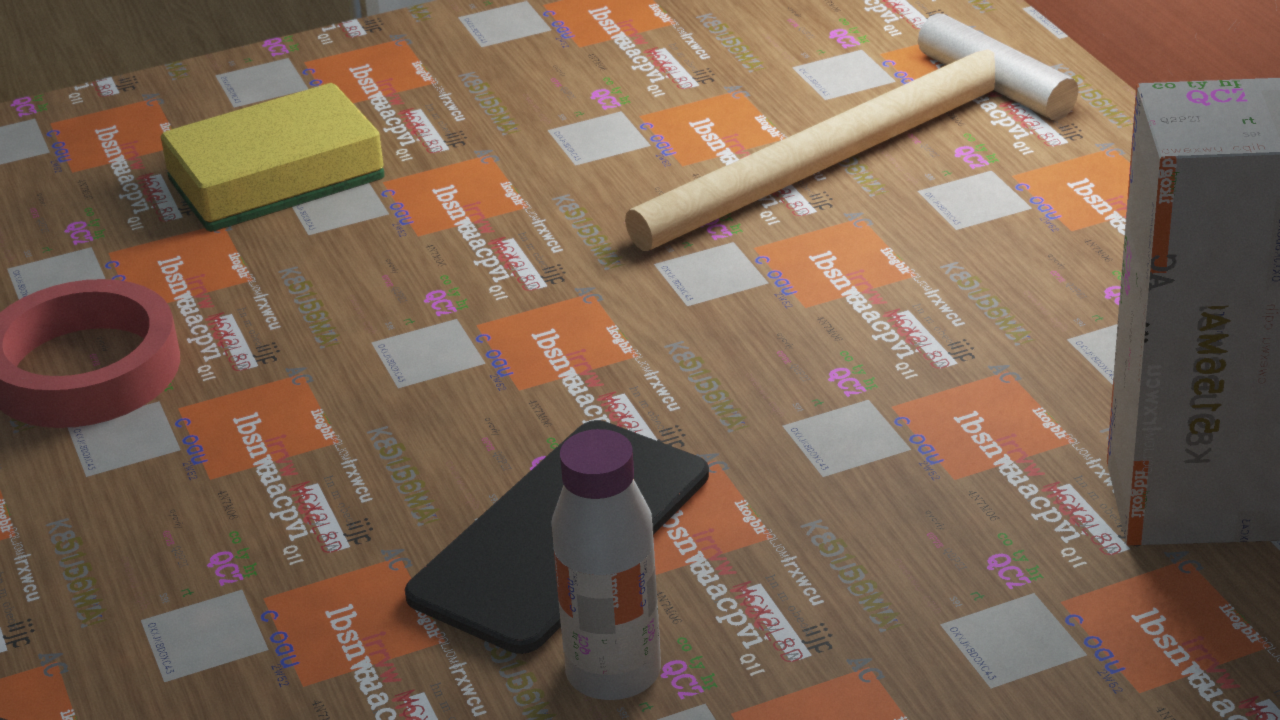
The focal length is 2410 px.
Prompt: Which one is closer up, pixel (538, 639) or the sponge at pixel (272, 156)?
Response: pixel (538, 639)

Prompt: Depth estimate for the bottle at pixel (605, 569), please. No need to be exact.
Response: approximately 1001 millimeters

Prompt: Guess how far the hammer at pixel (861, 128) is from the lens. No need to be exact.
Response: approximately 1385 millimeters

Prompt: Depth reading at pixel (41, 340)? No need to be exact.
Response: approximately 1286 millimeters

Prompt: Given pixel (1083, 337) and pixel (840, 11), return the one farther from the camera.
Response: pixel (840, 11)

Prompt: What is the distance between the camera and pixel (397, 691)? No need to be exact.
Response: approximately 1056 millimeters

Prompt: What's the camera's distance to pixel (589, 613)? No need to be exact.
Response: approximately 1017 millimeters

